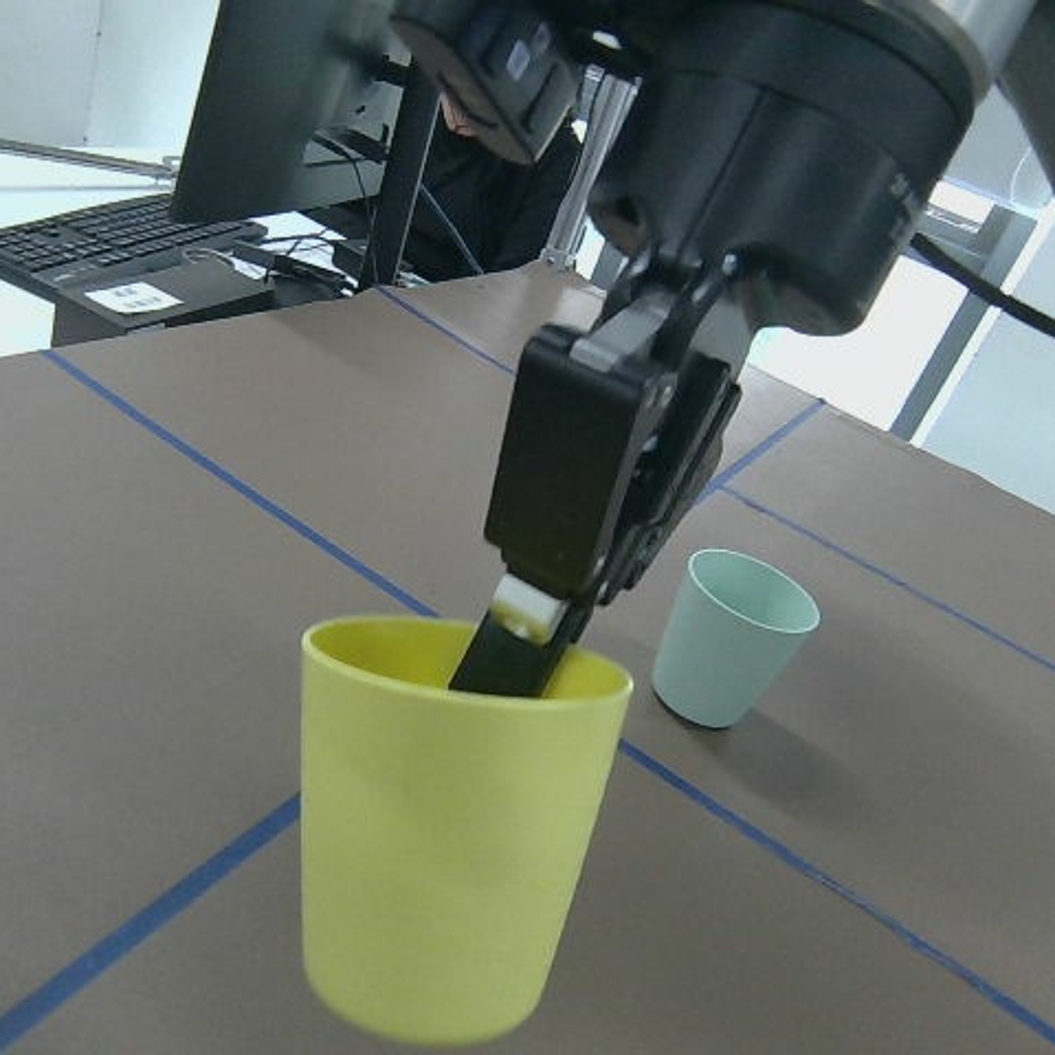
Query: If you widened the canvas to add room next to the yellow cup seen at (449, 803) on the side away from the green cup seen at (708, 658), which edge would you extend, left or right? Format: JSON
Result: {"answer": "left"}
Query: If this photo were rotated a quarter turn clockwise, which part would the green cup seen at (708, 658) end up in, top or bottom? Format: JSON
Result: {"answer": "bottom"}
